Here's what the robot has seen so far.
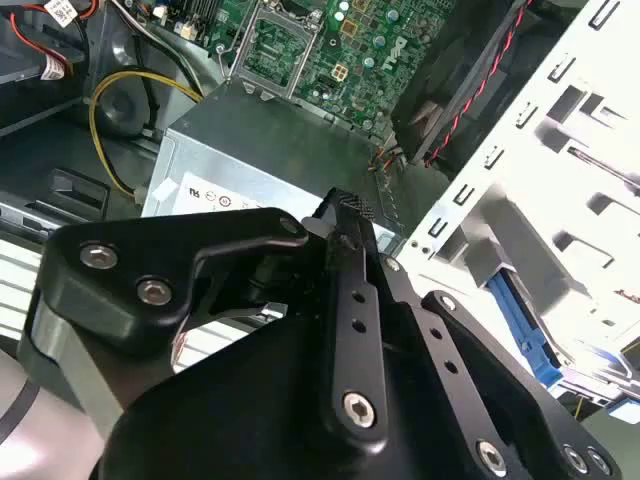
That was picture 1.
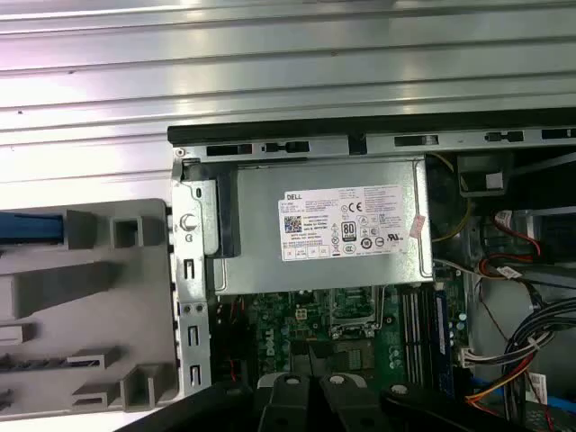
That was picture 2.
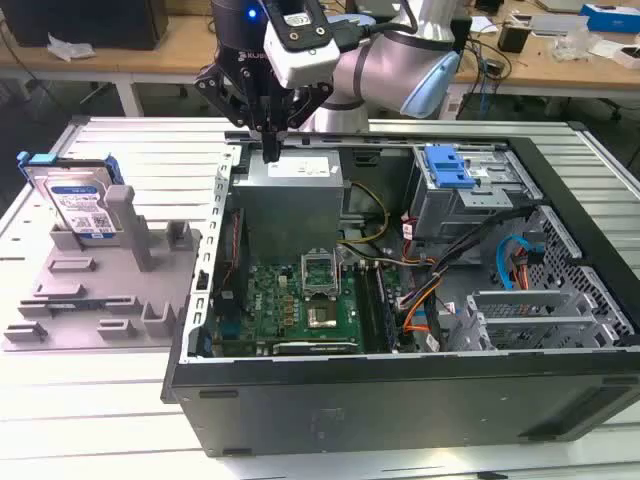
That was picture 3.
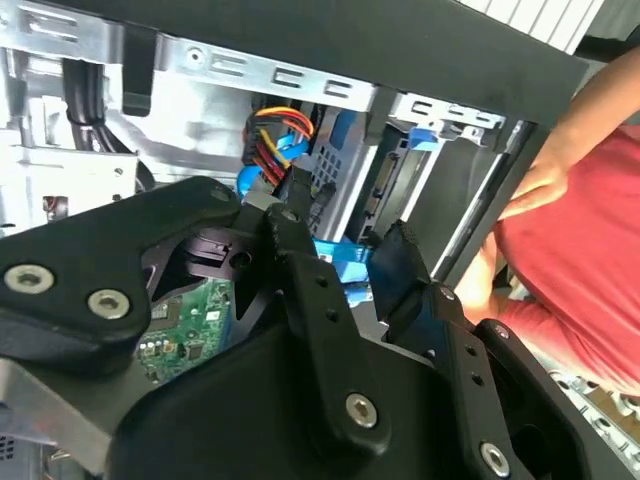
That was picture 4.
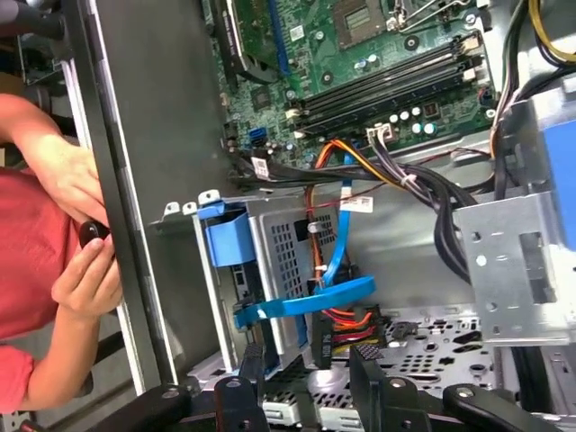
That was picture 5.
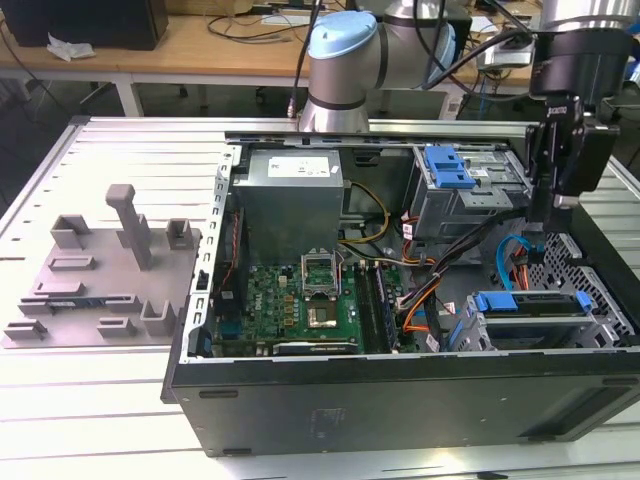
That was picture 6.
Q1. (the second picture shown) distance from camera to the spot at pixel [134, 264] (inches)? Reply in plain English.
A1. Seen from the camera, the spot at pixel [134, 264] lies at a depth of 14.4 inches.

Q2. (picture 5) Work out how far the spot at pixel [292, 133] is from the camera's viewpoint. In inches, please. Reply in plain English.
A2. The picture puts the spot at pixel [292, 133] at a depth of 13.7 inches.

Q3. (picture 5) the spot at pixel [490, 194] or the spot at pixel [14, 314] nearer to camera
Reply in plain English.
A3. Looking at the spot at pixel [490, 194] and the spot at pixel [14, 314], what sits nearer the lens is the spot at pixel [490, 194].

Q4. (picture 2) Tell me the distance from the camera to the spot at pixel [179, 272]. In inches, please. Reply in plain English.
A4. Looking through the camera, the spot at pixel [179, 272] is about 8.0 inches away.

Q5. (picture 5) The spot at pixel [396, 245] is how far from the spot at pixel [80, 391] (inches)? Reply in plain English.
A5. The distance separating the spot at pixel [80, 391] and the spot at pixel [396, 245] is roughly 25.5 inches.

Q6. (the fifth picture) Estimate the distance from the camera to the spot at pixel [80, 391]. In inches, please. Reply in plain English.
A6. The spot at pixel [80, 391] appears at a camera distance of 25.6 inches.

